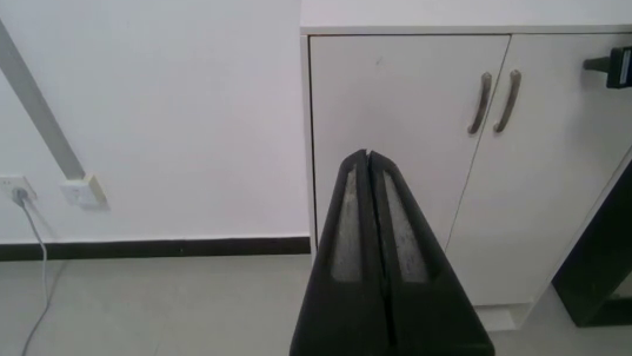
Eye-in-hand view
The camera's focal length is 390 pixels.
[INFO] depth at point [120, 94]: 778 mm
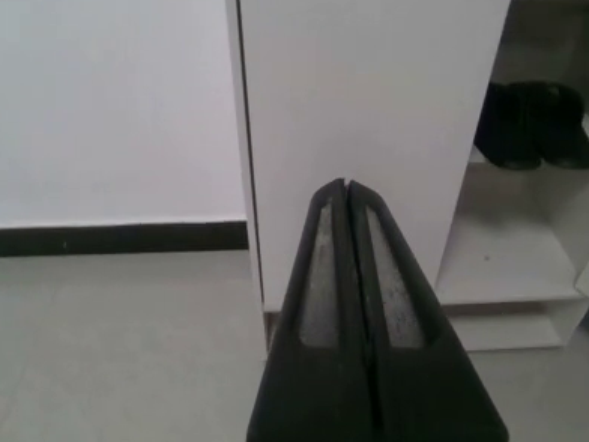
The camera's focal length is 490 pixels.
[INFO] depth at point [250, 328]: 811 mm
